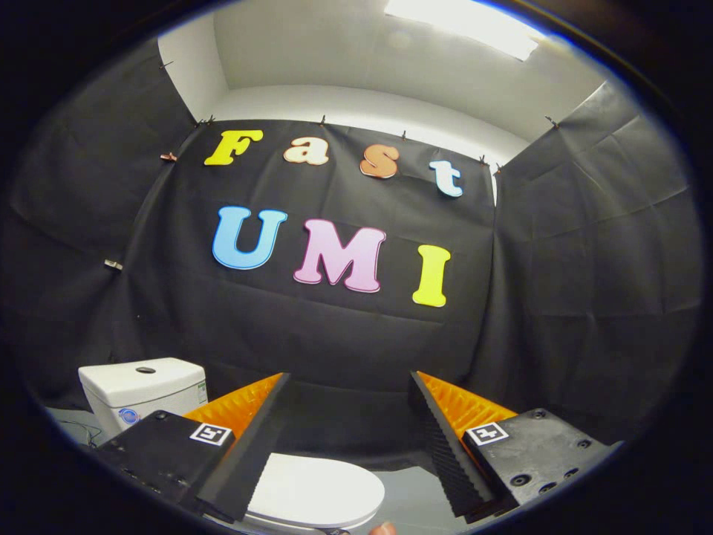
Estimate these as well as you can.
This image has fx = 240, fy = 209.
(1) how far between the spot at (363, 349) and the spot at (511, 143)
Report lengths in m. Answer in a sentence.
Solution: The direct distance between the spot at (363, 349) and the spot at (511, 143) works out to 2.483 metres.
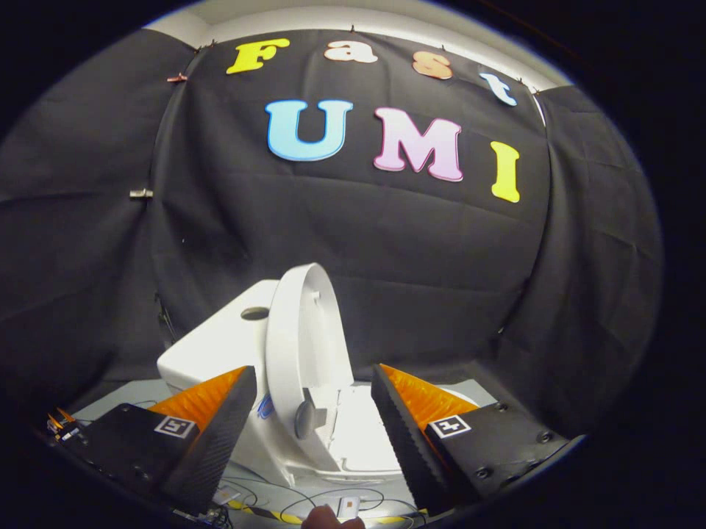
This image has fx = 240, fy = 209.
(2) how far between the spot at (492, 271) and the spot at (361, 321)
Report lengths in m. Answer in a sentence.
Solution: The direct distance between the spot at (492, 271) and the spot at (361, 321) works out to 0.652 metres.
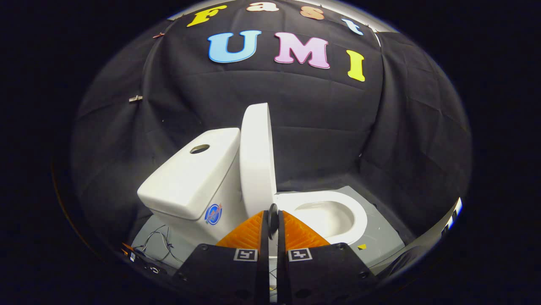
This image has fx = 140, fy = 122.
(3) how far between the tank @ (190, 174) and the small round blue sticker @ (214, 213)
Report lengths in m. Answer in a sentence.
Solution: The direct distance between the tank @ (190, 174) and the small round blue sticker @ (214, 213) works out to 0.091 metres.
